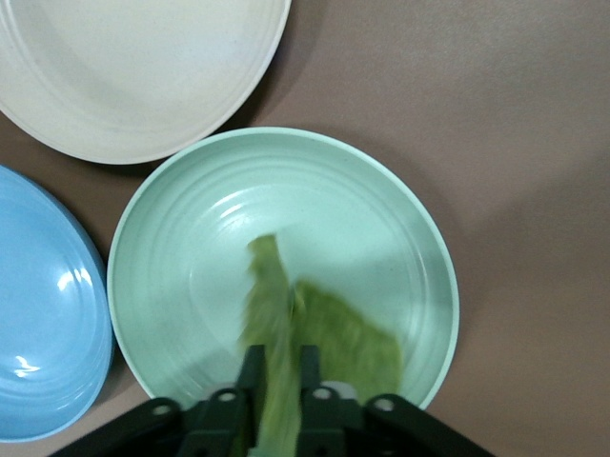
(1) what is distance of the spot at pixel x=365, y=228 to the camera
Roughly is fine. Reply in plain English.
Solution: The camera is separated from the spot at pixel x=365, y=228 by 8 in.
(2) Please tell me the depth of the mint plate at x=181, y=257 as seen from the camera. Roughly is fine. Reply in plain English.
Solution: From the viewpoint of this photo, the mint plate at x=181, y=257 is 9 in away.
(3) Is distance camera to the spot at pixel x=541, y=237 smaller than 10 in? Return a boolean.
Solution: true
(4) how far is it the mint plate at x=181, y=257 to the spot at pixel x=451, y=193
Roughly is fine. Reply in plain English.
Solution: In the real scene, the mint plate at x=181, y=257 and the spot at pixel x=451, y=193 are separated by 6 in, point to point.
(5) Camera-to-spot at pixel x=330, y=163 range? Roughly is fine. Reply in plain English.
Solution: The camera is separated from the spot at pixel x=330, y=163 by 7 in.
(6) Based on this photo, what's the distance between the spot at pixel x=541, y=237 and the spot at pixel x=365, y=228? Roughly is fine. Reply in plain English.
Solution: In the real scene, the spot at pixel x=541, y=237 and the spot at pixel x=365, y=228 are separated by 4 in, point to point.
